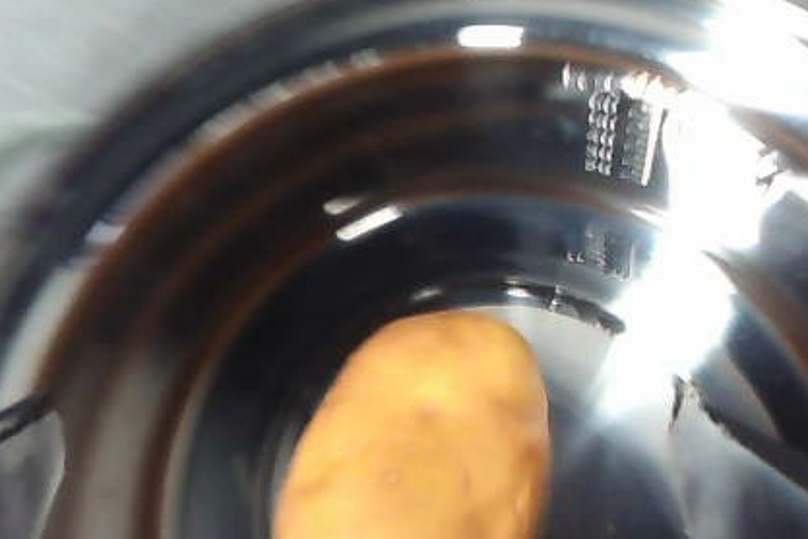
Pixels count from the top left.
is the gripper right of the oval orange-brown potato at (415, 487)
no

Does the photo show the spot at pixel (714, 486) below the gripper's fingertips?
yes

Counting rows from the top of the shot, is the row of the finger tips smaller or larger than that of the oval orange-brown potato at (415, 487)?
smaller

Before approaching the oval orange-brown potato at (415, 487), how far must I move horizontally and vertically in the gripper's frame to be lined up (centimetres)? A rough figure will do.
right 1 centimetre / down 5 centimetres

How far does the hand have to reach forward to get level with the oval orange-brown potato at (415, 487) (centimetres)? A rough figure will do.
5 centimetres

